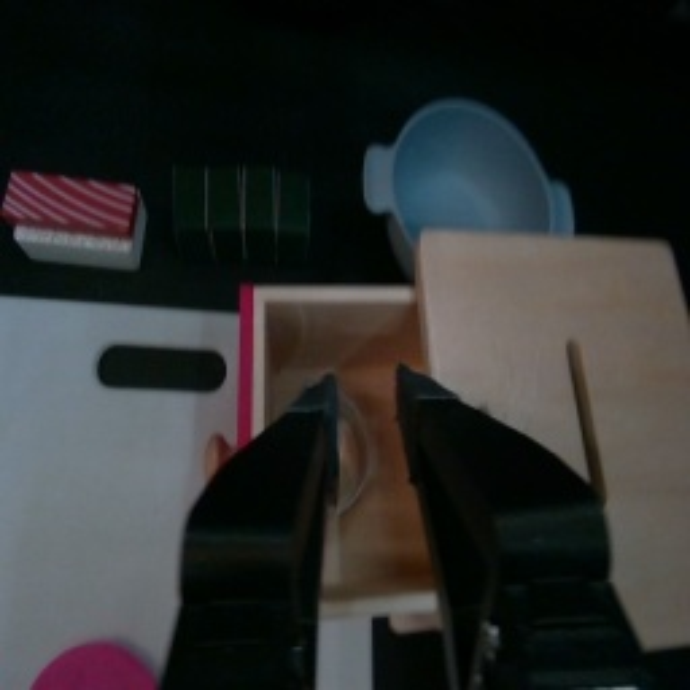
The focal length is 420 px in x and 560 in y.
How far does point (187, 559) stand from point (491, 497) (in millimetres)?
53

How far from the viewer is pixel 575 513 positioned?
0.07 meters

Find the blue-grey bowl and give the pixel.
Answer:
(473, 168)

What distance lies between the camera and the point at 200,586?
7.0 cm

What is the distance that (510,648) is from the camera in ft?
0.22

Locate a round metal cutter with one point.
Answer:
(367, 464)

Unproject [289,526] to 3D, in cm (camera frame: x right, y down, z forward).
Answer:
(-0.9, 2.3, 7.1)

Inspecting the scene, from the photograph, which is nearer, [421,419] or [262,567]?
[262,567]

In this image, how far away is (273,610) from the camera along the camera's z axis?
6.9 cm

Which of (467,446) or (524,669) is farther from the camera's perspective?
(467,446)

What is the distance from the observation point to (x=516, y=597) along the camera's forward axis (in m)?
0.07

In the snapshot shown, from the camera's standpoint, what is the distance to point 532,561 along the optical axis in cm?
7.0

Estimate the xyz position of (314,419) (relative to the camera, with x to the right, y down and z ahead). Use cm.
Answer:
(-0.8, 1.4, 10.6)

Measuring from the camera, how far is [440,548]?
0.11 metres

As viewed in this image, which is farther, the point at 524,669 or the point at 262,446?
the point at 262,446

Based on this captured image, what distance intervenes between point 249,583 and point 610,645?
0.06 metres

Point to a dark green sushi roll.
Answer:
[243, 195]

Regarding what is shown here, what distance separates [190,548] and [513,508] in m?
0.06

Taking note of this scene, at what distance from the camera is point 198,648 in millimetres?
65

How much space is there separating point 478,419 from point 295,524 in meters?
0.05

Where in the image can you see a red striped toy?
[76,211]
